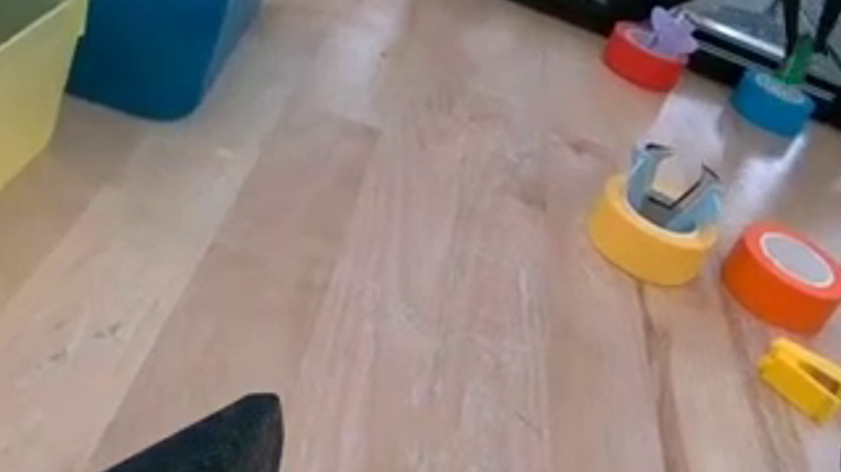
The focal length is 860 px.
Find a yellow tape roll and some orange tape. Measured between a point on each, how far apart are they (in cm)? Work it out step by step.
Yellow tape roll: pixel (660, 254), depth ≈ 41.3 cm
Orange tape: pixel (781, 275), depth ≈ 42.5 cm
Offset across the image ≈ 6.4 cm
Depth offset = 42.5 − 41.3 = 1.2 cm
Distance = √(offset across the image² + depth offset²) = √(6.4² + 1.2²) = 6.5 cm
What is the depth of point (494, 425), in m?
0.305
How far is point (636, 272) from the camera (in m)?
0.418
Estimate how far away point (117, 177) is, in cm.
33.8
